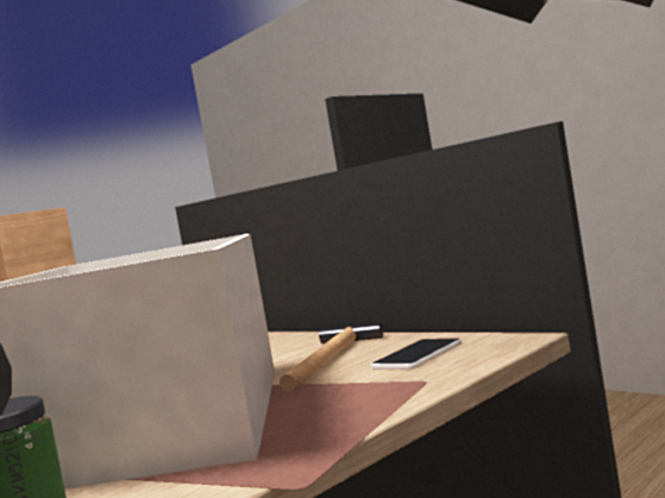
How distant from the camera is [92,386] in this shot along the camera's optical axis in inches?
28.70

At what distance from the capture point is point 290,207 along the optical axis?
1.50m

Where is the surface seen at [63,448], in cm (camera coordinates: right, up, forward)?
(-27.9, -20.8, 73.2)

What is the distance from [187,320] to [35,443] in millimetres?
186

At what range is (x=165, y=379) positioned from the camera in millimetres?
731

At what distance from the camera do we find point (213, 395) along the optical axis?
0.73m

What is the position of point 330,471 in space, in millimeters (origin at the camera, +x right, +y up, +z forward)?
(-3, -218, 714)

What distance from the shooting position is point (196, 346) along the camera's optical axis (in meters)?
0.73

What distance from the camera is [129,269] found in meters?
0.72

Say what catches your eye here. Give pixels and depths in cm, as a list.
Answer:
- hammer (328, 351): 113.2 cm
- phone (415, 354): 106.6 cm

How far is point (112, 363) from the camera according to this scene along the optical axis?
0.73 m

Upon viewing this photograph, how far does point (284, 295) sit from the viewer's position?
1551 mm
